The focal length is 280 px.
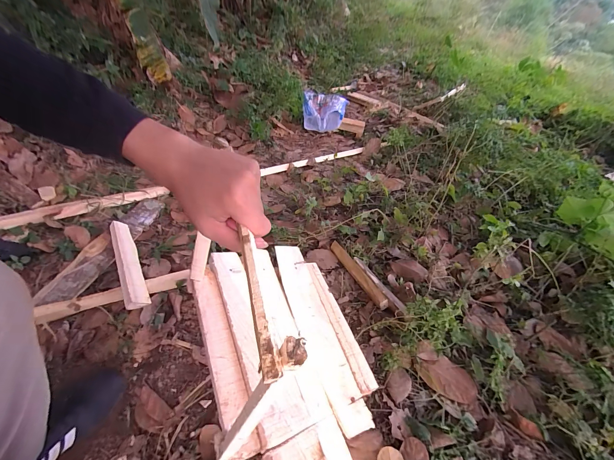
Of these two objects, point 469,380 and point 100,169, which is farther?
point 100,169

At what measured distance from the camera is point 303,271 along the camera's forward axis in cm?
58.4

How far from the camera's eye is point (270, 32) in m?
2.255

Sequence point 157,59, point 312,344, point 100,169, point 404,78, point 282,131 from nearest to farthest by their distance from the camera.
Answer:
point 312,344 → point 100,169 → point 157,59 → point 282,131 → point 404,78

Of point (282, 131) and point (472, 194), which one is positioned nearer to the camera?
point (472, 194)

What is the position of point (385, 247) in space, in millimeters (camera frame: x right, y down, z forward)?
(257, 57, 923)

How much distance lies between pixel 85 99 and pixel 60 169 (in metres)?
0.981

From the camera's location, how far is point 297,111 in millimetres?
1627

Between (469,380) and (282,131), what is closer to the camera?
(469,380)

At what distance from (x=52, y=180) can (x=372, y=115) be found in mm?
1749

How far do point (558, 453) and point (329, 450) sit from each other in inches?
19.61

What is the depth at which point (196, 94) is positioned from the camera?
5.145ft

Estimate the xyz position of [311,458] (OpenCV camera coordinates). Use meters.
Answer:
(0.005, 0.278, 0.341)

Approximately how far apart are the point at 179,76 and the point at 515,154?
1.853m

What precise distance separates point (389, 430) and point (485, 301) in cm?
47.7

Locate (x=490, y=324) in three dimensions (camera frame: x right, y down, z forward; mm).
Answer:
(478, 245, 731)

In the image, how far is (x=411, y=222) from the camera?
0.952 meters

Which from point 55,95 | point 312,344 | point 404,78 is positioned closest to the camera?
point 55,95

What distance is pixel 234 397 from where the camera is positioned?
0.367m

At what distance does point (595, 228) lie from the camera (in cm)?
76.7

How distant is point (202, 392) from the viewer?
587 millimetres

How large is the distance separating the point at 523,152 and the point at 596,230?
100.9 cm

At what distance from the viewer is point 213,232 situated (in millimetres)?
279
